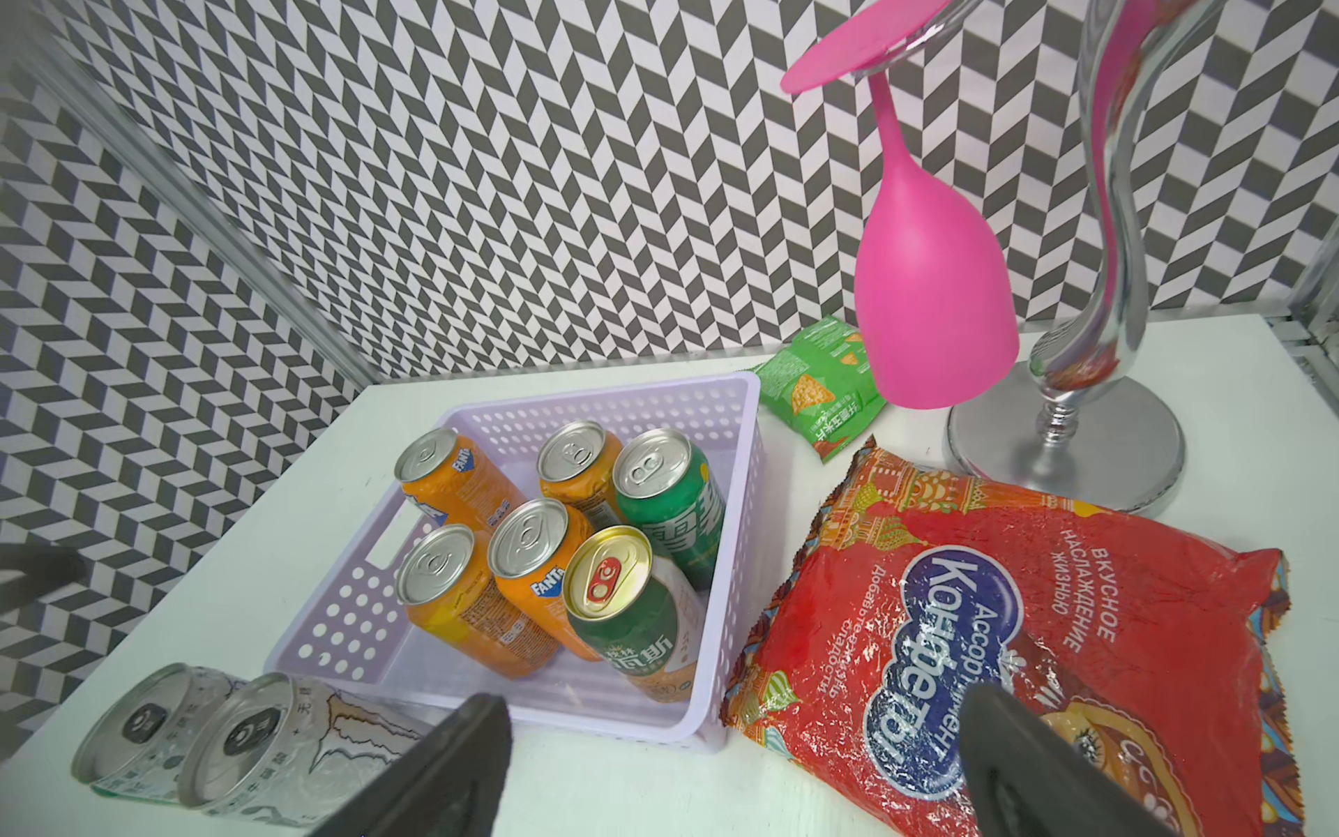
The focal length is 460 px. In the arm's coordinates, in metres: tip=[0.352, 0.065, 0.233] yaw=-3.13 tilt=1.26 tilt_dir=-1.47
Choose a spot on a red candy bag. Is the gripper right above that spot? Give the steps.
Red candy bag: pixel (1016, 636)
Going straight down, the gripper lands: below the image
Error right in the image ≈ 0.118 m
Error up in the image ≈ 0.075 m
Image right, in the arm's axes = (cos(yaw), sin(yaw)) = (cos(-3.13), sin(-3.13)) = (-1.000, -0.012)
Image up, in the arm's axes = (-sin(yaw), cos(yaw)) = (0.012, -1.000)
Move = error right × image right + error up × image up = 0.118 × (-1.000, -0.012) + 0.075 × (0.012, -1.000) = (-0.117, -0.076) m
New position = tip + move = (0.352, 0.065) + (-0.117, -0.076) = (0.235, -0.011) m
Distance to move = √((-0.117)² + (-0.076)²) = 0.140 m
Lined up (within 0.02 m)? 0.140 ≥ 0.02, so no
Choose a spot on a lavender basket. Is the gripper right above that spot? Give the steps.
Lavender basket: pixel (723, 580)
Going straight down, the gripper lands: below the image
Error right in the image ≈ -0.030 m
Error up in the image ≈ 0.107 m
Image right, in the arm's axes = (cos(yaw), sin(yaw)) = (cos(-3.13), sin(-3.13)) = (-1.000, -0.012)
Image up, in the arm's axes = (-sin(yaw), cos(yaw)) = (0.012, -1.000)
Move = error right × image right + error up × image up = -0.030 × (-1.000, -0.012) + 0.107 × (0.012, -1.000) = (0.031, -0.107) m
New position = tip + move = (0.352, 0.065) + (0.031, -0.107) = (0.383, -0.042) m
Distance to move = √(0.031² + (-0.107)²) = 0.111 m
Lined up (within 0.02 m)? 0.111 ≥ 0.02, so no
